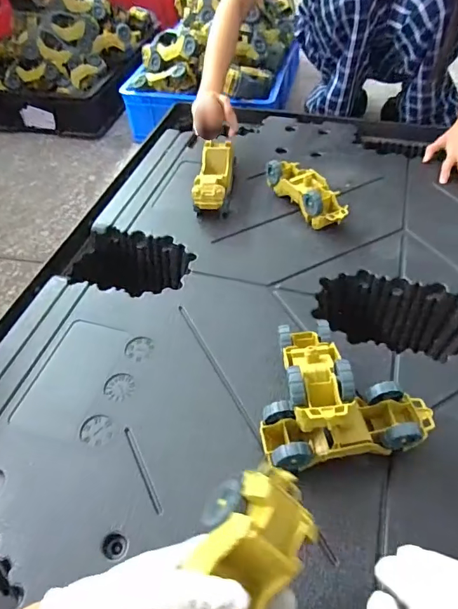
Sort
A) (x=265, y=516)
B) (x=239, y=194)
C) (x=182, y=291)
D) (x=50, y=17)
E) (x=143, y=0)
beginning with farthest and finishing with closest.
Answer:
1. (x=143, y=0)
2. (x=50, y=17)
3. (x=239, y=194)
4. (x=182, y=291)
5. (x=265, y=516)

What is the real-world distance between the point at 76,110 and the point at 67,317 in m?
0.803

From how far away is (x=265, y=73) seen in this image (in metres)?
1.034

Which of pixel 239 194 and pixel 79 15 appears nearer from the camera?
pixel 239 194

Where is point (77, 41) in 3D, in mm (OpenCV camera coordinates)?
(-413, -716, 1185)

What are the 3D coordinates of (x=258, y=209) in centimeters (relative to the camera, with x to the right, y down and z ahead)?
(5.1, -16.5, 75.7)

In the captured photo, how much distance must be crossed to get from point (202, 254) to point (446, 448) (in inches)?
16.70

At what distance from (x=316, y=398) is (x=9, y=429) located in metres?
0.358

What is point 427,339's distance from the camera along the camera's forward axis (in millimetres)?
662

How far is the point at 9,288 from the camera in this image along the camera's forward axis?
2.791 feet

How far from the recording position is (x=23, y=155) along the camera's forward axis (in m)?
1.165

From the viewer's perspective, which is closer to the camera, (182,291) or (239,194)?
(182,291)

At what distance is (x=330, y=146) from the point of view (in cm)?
86.6

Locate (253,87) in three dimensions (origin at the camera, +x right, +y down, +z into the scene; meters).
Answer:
(0.056, -0.487, 0.979)

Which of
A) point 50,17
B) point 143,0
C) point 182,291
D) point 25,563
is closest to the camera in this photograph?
point 25,563

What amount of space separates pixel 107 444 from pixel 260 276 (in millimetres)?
319

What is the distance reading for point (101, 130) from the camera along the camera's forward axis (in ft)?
3.940

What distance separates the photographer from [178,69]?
3.365ft

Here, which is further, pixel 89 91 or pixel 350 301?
pixel 89 91

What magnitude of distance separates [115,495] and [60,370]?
18.6 cm

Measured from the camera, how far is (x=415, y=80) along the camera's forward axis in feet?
2.995

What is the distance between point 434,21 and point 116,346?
79.5 centimetres

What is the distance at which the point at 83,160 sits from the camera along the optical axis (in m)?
1.125
